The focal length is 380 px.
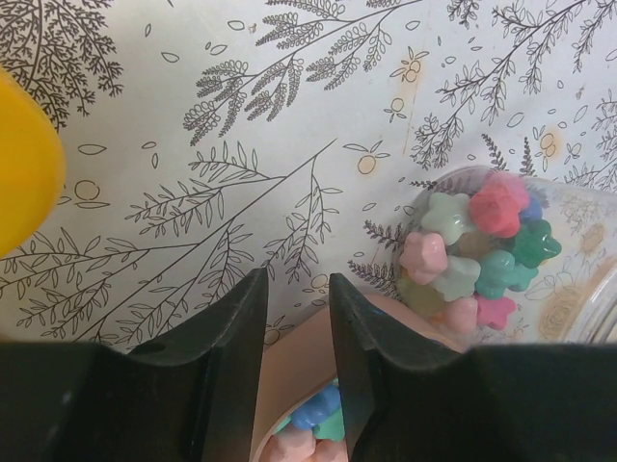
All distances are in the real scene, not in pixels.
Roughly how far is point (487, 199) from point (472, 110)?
4.3 centimetres

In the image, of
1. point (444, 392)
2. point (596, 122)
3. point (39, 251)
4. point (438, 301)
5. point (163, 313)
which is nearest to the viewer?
point (444, 392)

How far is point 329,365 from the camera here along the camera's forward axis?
0.481 ft

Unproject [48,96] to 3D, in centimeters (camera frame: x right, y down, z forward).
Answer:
(-7.8, -4.3, 11.5)

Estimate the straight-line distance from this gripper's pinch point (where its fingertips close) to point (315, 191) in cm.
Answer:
3.8

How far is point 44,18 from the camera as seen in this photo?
0.109 m

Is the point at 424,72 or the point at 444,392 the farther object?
the point at 424,72

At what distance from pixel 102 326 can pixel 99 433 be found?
128 millimetres

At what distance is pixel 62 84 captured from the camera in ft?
0.379

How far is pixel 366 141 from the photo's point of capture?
0.158 meters

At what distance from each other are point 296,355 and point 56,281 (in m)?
0.096

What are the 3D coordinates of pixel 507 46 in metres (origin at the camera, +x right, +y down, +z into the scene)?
(0.093, -0.084, 0.167)

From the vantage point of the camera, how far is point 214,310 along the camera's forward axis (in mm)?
101

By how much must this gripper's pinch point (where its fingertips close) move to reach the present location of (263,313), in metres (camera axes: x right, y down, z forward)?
(-0.012, 0.010, -0.016)

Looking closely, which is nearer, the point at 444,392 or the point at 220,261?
the point at 444,392

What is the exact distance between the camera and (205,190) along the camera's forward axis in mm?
141

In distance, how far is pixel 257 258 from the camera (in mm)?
158

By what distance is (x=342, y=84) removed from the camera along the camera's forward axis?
0.146m

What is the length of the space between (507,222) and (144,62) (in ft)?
0.499

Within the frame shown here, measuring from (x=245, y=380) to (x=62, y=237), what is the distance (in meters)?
0.086

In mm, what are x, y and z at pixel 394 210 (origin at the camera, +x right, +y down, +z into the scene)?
(43, -11, 174)

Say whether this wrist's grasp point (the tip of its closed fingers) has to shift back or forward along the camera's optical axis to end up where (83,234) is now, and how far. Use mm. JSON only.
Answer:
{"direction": "back", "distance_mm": 18}

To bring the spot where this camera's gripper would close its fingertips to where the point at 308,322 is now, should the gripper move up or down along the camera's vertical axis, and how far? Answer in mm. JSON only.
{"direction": "down", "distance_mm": 22}

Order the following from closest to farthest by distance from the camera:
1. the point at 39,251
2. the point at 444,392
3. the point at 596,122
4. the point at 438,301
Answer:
1. the point at 444,392
2. the point at 39,251
3. the point at 438,301
4. the point at 596,122

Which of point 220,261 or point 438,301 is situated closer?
point 220,261

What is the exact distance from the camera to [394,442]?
56 mm
